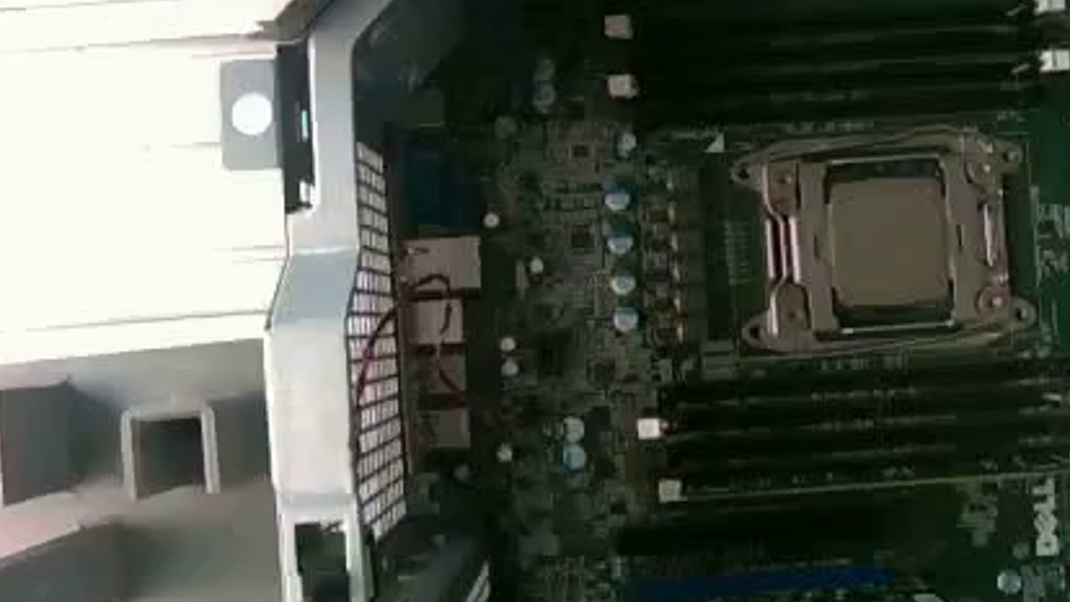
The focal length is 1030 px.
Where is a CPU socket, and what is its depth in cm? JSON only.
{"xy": [885, 226], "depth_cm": 35.3}
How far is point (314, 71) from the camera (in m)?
0.22
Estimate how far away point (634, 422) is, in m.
0.35
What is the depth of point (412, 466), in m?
0.32
